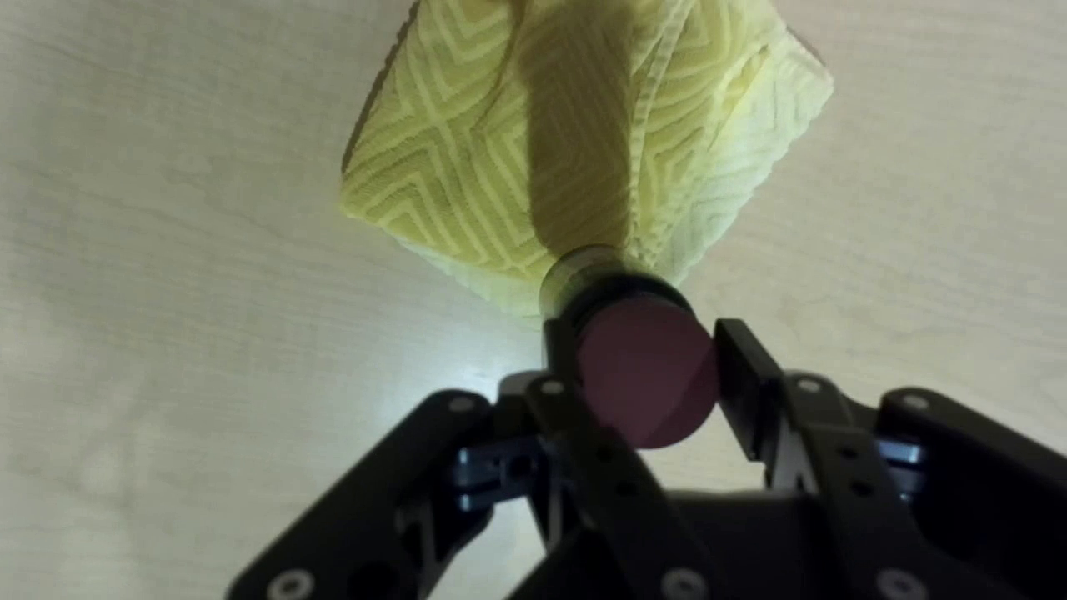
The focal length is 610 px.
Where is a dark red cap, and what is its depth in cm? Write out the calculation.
Pixel: (649, 375)
Edges: (601, 308), (695, 430)
Span in pixels = √((695 − 601)² + (430 − 308)²) = 154 px
Real span ≈ 4.1 cm
Distance from the camera = focal length × real span ÷ span in pixels = 610 × 4.1 ÷ 154 = 16.2 cm
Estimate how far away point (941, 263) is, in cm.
37.7
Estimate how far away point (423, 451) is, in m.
0.104
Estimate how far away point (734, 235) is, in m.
0.357
